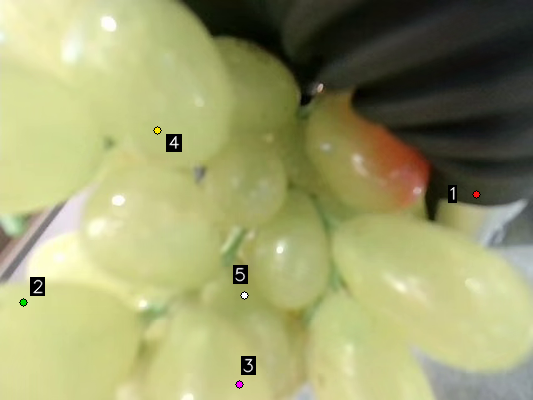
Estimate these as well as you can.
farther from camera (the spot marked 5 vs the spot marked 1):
the spot marked 5
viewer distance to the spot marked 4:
8 centimeters
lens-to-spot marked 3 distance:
9 centimeters
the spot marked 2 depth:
8 centimeters
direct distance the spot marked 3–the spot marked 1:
10 centimeters
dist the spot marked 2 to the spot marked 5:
7 centimeters
